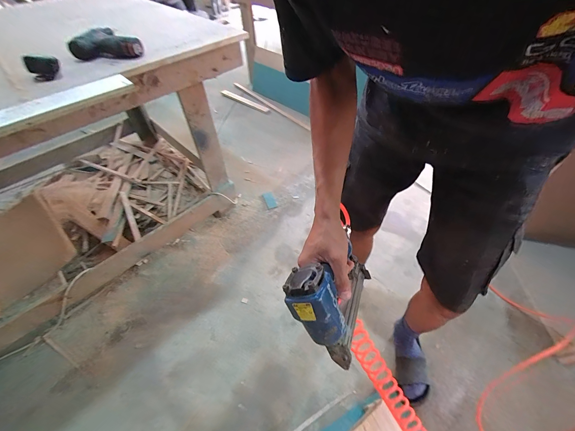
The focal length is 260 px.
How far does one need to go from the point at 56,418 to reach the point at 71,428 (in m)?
0.112

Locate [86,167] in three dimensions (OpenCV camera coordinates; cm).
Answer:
(-130.4, -31.5, 169.5)

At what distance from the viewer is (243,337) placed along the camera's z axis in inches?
39.82

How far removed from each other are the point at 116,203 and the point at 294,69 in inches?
50.38

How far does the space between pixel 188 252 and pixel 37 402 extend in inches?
27.88

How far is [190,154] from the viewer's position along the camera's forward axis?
1577mm

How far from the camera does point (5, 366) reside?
964 mm

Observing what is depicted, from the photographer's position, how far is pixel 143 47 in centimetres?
70.8

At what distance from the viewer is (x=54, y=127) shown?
65.6cm

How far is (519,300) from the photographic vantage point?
3.624ft

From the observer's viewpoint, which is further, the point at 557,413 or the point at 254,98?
the point at 254,98

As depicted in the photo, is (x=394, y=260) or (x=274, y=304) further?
(x=394, y=260)

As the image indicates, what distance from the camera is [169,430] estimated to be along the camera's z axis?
2.748 ft

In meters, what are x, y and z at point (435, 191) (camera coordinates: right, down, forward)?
(0.315, -0.052, 0.556)

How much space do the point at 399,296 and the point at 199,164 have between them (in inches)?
51.89

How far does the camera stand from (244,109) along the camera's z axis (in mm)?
1949

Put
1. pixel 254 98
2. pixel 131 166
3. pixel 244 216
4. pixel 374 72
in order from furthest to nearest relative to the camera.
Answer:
pixel 254 98 → pixel 131 166 → pixel 244 216 → pixel 374 72

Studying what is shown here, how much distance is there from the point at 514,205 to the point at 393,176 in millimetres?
218

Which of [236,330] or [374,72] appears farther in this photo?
[236,330]

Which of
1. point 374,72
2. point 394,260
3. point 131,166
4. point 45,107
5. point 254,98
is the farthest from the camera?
point 254,98

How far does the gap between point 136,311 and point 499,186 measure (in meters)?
1.254

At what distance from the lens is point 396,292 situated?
3.804 ft

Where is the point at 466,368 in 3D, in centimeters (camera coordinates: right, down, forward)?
(63.4, 54.3, 92.3)
